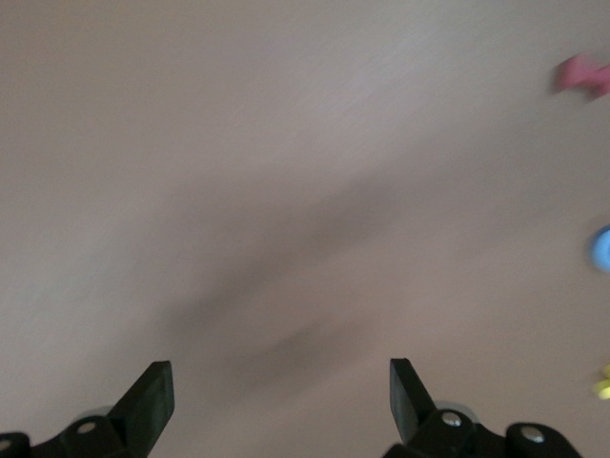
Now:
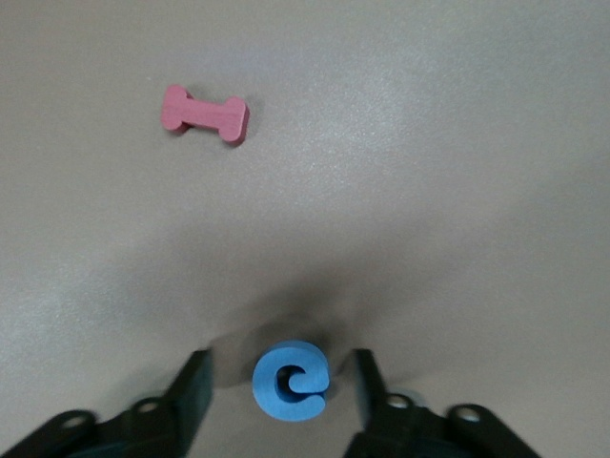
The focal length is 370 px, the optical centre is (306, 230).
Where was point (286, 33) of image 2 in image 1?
out of view
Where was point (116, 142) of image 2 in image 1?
[532, 88]
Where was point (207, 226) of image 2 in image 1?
[583, 144]
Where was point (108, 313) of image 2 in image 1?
[512, 201]
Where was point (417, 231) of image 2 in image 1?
out of view
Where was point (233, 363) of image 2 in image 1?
[586, 232]
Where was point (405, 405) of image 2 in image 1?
on the gripper
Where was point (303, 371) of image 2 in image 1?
out of view
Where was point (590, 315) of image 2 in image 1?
out of view
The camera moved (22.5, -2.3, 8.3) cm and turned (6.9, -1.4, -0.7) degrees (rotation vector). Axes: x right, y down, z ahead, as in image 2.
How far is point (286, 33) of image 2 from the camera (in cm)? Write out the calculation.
Match in image 1: out of view, so can't triangulate
Depth ~ 14.6 cm
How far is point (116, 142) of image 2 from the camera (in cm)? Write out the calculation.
Match in image 1: (532, 88)
Lens distortion: small
Without the rotation = (532, 88) rotated by (-6.9, 1.4, 0.7) degrees = (537, 138)
Parallax in x = 537 - 116 = 421 px
Pixels from centre = 537 - 306 = 231 px
Depth = (focal length * move right - pixels from centre * move ahead) / parallax = (370 * 22.5 - 231 * 8.3) / 421 = (8325 - 1917.3) / 421 = 6407.7 / 421 = 15.2 cm
